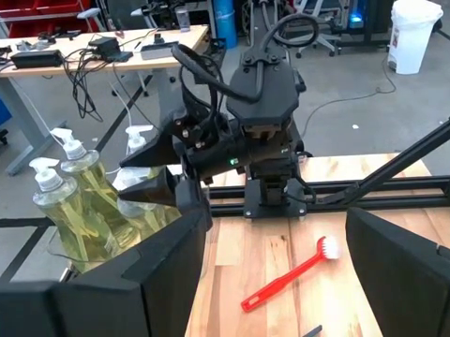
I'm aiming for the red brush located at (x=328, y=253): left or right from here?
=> Right.
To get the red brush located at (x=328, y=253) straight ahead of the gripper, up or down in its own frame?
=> Down.
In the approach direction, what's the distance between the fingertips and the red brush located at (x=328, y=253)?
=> 34.5 centimeters.
